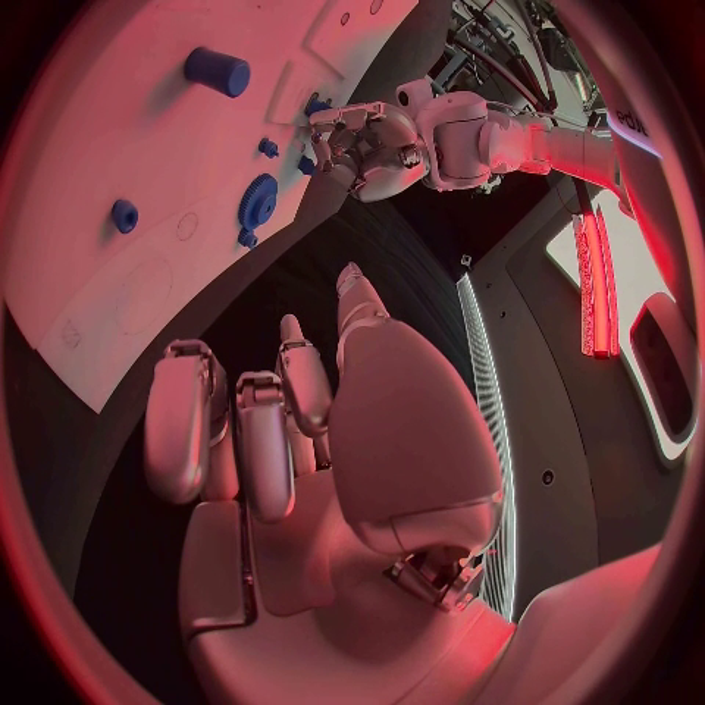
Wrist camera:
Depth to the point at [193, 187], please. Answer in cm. Approx. 10.7 cm
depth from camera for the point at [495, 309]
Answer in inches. Approx. 72.2 in
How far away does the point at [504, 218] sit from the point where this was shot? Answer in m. Approx. 2.028 m
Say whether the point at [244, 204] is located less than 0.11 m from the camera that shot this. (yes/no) No
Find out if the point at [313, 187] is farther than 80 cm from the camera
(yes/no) No
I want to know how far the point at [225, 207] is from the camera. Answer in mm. Approx. 164 mm
